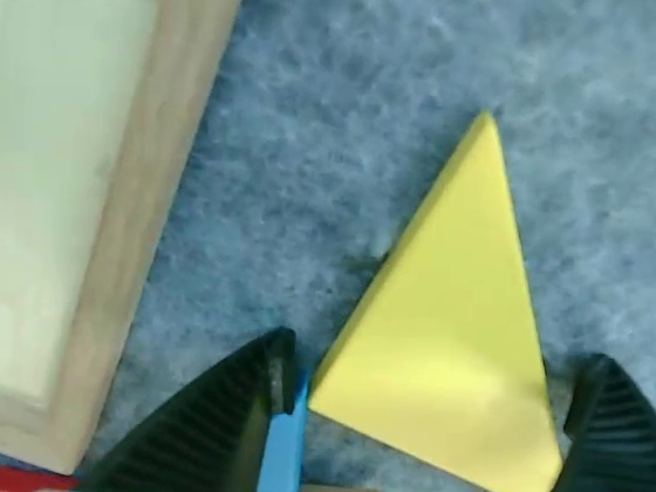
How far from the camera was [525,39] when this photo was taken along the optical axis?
89 mm

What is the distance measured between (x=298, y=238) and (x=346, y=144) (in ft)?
0.068

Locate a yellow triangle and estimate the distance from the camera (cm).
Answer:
[456,315], 10.4 cm

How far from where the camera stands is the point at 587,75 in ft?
0.298

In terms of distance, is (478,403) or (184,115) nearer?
(184,115)

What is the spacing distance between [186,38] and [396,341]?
67mm

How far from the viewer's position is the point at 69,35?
0.088 metres

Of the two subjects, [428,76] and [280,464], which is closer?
[428,76]

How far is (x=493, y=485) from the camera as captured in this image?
0.119m

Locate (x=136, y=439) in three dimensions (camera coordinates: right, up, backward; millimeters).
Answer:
(-31, -31, -85)

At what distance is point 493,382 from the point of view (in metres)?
0.110

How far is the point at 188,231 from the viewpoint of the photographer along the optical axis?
104mm

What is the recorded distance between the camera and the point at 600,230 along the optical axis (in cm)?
10.2

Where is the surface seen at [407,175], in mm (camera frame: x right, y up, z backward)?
(15, 13, -98)

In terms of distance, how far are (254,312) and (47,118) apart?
5.3 cm

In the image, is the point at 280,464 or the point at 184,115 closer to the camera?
the point at 184,115

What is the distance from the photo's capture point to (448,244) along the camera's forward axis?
0.098m

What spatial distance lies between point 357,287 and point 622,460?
54 mm
